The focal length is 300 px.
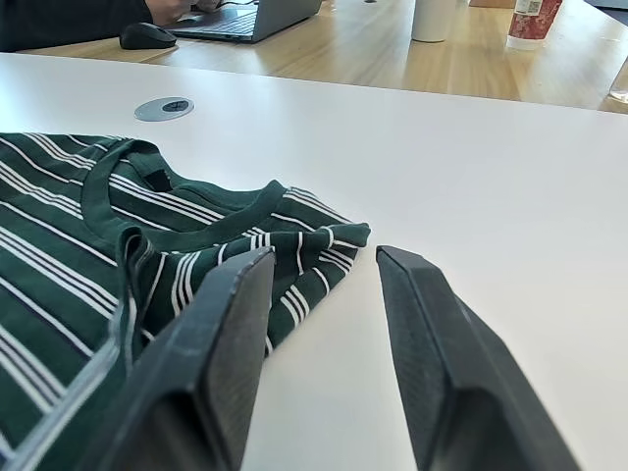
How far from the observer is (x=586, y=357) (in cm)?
13.3

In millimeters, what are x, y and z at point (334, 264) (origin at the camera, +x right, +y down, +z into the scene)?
(9, 8, 165)

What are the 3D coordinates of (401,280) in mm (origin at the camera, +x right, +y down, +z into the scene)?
(21, 8, 75)

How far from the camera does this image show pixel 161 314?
143 millimetres

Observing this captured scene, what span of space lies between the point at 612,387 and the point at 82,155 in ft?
1.179

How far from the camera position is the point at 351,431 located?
0.113m

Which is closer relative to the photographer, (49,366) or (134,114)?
(49,366)

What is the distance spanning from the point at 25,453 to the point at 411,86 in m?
0.453

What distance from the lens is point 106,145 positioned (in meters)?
0.245

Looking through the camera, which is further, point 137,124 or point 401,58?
point 401,58

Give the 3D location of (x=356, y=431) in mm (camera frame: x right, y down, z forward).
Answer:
(15, 69, 113)

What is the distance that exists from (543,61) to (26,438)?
657 mm

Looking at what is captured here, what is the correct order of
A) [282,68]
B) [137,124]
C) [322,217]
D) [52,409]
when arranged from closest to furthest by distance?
[52,409], [322,217], [137,124], [282,68]

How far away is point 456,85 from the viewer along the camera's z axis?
37.7 centimetres

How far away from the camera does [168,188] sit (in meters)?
0.210

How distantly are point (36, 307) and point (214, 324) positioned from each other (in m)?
0.144

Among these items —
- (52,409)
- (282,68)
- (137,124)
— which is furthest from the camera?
(282,68)

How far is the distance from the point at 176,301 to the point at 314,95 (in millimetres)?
291

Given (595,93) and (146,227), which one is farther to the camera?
(595,93)

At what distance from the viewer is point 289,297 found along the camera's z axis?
0.487 feet

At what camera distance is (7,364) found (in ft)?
0.414

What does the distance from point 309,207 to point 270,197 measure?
2.8cm

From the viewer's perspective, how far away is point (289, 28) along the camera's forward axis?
592 mm
